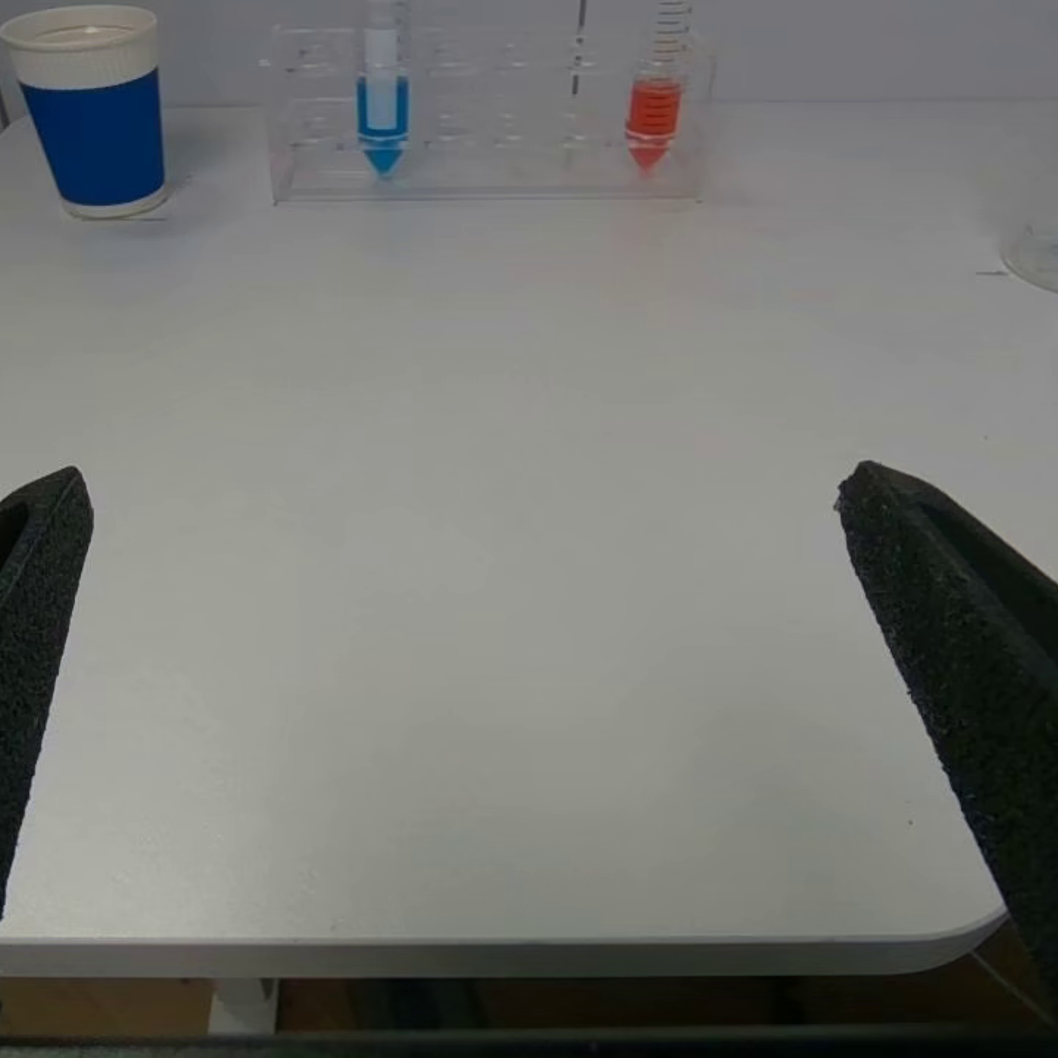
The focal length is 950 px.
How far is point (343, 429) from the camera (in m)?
0.360
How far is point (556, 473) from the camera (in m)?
0.339
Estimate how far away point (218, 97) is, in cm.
66.7
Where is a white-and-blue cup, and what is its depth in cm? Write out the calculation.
Location: (81, 49)
Edge pixels: (30, 115), (161, 107)
Span in pixels = √((161 - 30)² + (115 - 107)²) = 131 px
Actual span ≈ 6.6 cm
Distance from the camera = focal length · actual span / span in pixels = 950 · 6.6 / 131 = 47.9 cm
